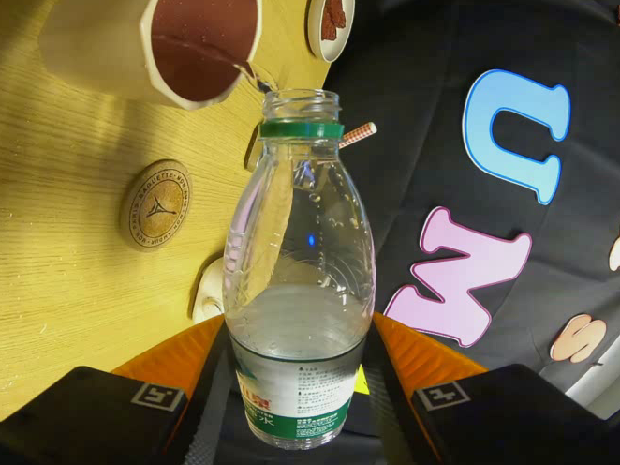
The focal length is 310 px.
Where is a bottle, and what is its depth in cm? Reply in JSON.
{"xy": [300, 278], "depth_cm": 10.0}
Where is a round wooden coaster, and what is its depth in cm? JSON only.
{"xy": [150, 217], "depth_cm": 24.4}
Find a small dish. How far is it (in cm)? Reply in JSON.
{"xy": [337, 42], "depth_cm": 58.9}
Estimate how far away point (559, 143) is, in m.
0.56
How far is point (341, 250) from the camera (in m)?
0.10
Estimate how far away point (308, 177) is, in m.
0.10
